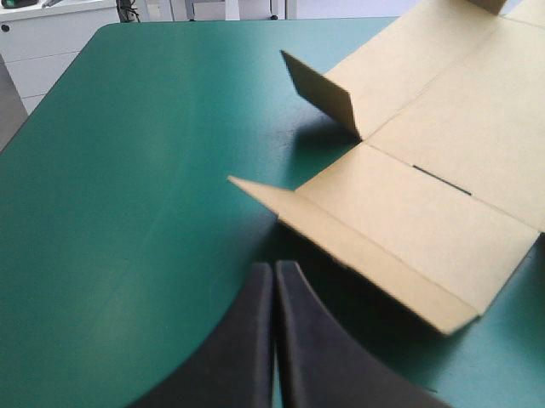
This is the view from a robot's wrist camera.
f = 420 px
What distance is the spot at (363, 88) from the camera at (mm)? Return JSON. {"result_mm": 439}
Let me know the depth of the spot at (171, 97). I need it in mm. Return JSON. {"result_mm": 527}
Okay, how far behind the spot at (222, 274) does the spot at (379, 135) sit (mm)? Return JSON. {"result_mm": 100}
